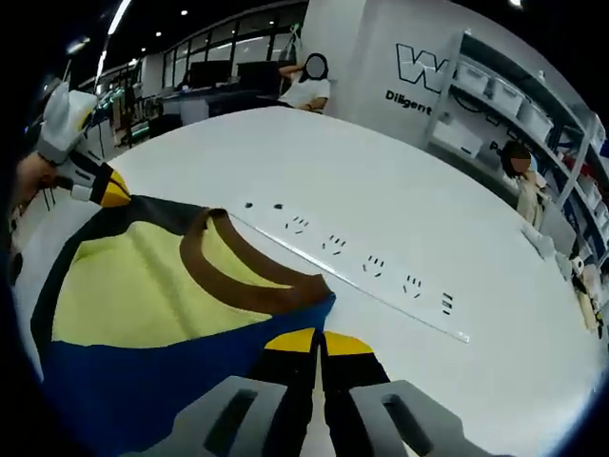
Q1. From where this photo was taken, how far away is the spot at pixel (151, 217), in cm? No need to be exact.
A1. Approximately 16 centimeters.

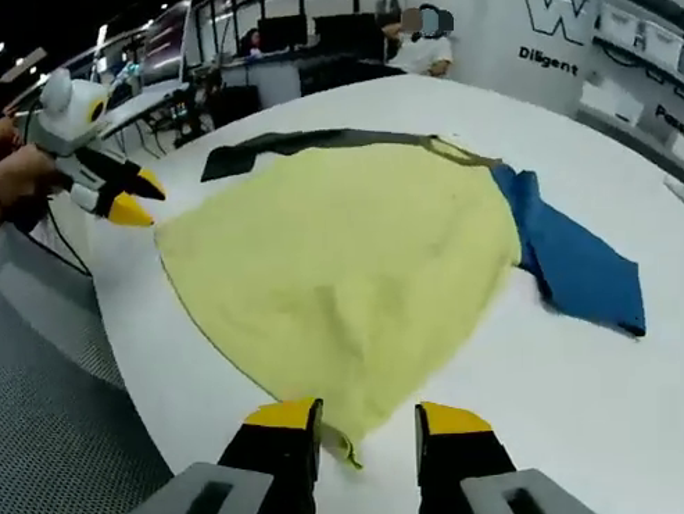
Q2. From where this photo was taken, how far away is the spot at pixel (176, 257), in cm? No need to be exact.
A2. Approximately 29 centimeters.

